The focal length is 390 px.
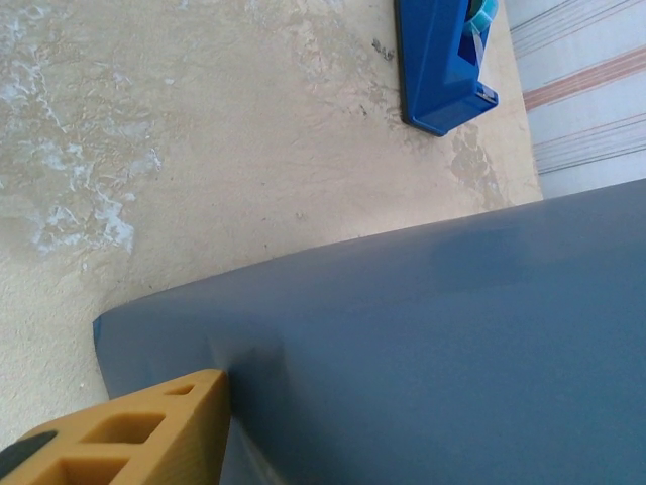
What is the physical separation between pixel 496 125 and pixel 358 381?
20.01 inches

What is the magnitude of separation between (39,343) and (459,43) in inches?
14.57

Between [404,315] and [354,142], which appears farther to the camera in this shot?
[354,142]

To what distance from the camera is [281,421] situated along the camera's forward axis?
8.1cm

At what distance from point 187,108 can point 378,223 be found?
6.65 inches

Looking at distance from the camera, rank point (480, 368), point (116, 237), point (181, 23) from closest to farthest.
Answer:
point (480, 368)
point (116, 237)
point (181, 23)

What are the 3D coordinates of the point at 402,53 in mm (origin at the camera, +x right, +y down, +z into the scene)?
(78, -175, 367)

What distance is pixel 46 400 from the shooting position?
166 millimetres

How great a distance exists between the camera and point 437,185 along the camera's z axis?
0.387 meters

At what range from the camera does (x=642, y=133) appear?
0.538 m

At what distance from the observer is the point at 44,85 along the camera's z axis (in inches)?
7.10

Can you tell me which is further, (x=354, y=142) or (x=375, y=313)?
(x=354, y=142)

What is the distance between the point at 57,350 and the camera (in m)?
0.171

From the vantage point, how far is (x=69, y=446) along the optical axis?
6.1 centimetres

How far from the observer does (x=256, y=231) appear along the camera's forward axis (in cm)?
24.5

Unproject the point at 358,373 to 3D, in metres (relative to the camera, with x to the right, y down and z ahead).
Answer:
(0.007, 0.023, 0.069)

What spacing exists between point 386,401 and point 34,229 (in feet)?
0.576
